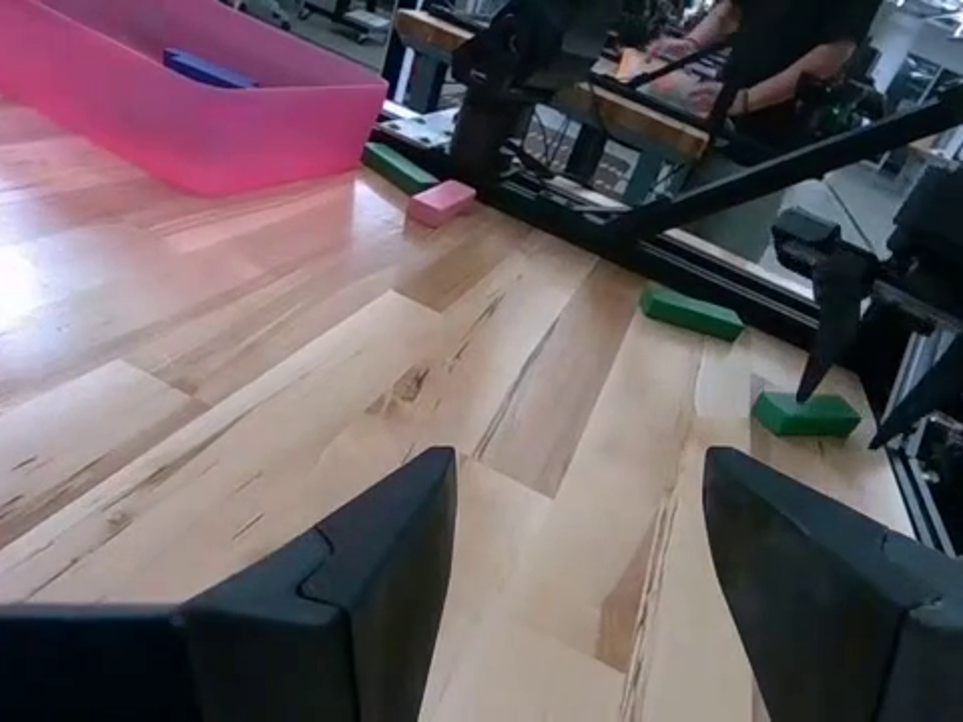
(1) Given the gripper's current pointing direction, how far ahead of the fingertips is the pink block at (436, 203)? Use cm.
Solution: 38.6 centimetres
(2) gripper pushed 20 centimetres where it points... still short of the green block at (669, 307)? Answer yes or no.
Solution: Yes
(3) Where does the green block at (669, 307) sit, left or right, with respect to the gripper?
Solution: Right
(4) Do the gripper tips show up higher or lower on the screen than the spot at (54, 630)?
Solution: Higher
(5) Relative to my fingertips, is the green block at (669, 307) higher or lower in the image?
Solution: Higher
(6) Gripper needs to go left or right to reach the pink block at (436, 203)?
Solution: Left
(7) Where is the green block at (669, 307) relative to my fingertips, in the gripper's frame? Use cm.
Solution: Right 8.9 centimetres, down 6.4 centimetres, forward 35.7 centimetres
